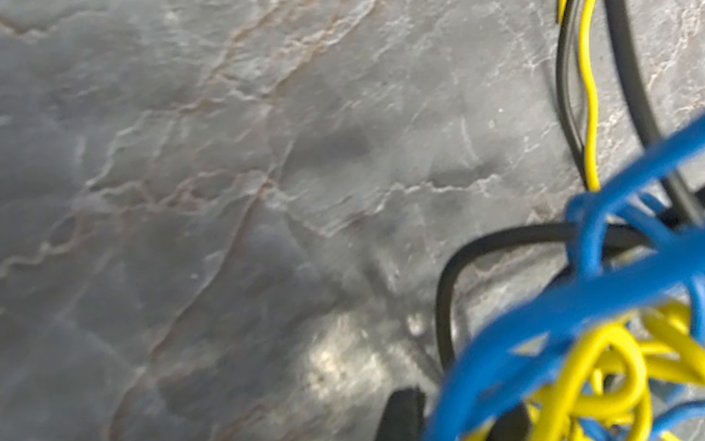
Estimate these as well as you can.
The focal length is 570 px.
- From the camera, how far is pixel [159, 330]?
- 0.111m
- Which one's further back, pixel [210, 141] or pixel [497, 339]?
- pixel [210, 141]
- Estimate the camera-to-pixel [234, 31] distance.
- 0.108m
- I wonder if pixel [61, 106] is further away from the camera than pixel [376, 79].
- no
